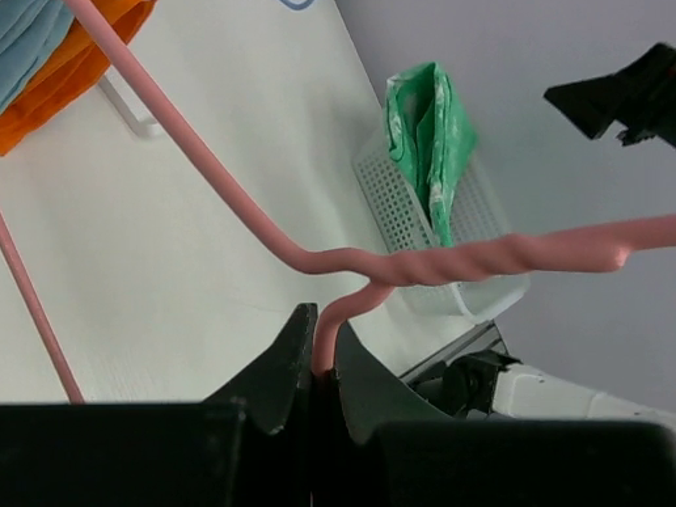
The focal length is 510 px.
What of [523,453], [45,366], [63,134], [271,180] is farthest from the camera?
[271,180]

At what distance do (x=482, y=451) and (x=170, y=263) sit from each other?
1.789 ft

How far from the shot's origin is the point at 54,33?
338 mm

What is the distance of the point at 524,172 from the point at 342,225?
1.149ft

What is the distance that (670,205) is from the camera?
0.772 metres

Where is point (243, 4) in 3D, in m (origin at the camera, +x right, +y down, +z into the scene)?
(-0.150, -0.392, 0.794)

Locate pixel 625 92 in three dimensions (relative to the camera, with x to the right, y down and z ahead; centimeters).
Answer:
(28.2, -15.8, 51.0)

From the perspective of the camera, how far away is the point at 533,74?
851 millimetres

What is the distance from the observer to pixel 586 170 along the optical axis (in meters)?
0.831

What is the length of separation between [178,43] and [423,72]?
0.342 metres

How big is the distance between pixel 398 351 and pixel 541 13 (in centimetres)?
58.3

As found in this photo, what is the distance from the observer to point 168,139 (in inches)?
23.55

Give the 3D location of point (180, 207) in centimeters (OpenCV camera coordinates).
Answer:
(-18.1, -5.3, 57.7)

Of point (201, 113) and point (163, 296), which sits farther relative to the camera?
point (201, 113)

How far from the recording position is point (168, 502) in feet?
0.097

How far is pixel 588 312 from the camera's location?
88.7cm

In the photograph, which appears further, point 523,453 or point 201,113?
point 201,113

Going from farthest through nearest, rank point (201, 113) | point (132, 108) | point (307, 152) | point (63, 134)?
point (307, 152) > point (201, 113) > point (132, 108) > point (63, 134)

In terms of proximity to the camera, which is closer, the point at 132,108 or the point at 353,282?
the point at 132,108

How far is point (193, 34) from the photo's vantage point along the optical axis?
0.691 m

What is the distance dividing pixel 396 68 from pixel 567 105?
51.8 cm

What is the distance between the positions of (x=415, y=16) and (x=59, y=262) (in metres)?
0.779

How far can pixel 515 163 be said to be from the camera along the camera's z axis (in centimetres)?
89.8
